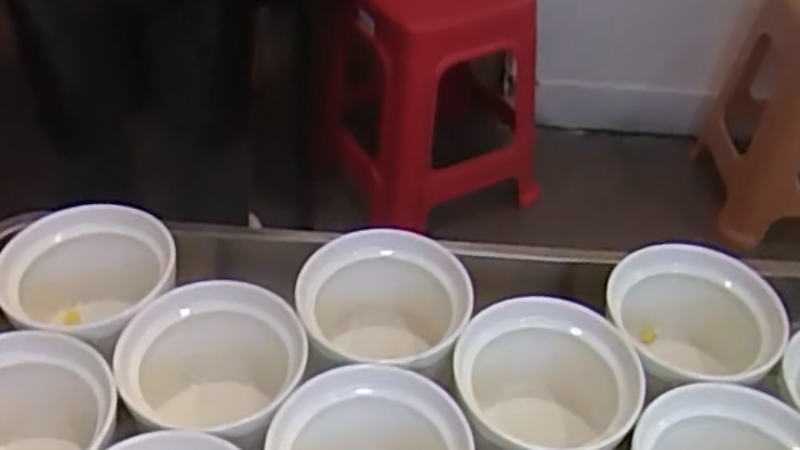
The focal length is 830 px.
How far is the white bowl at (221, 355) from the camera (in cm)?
44.8
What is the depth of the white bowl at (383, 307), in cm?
48.8
